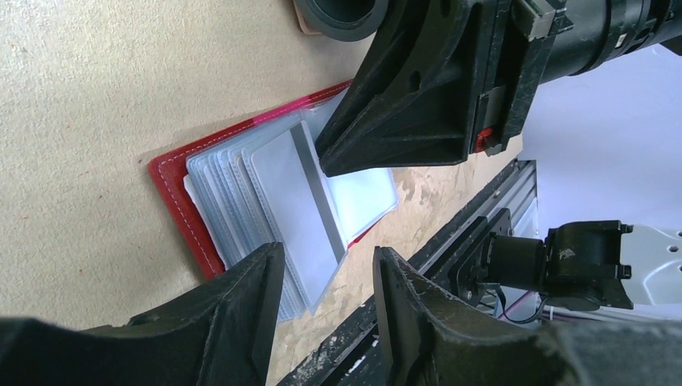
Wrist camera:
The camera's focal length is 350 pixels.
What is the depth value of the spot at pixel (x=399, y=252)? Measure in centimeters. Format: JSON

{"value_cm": 30.1}

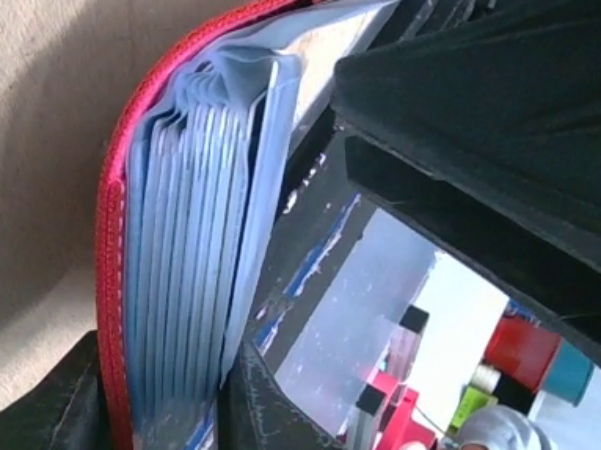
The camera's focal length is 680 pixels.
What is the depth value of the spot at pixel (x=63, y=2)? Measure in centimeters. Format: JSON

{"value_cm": 11.6}

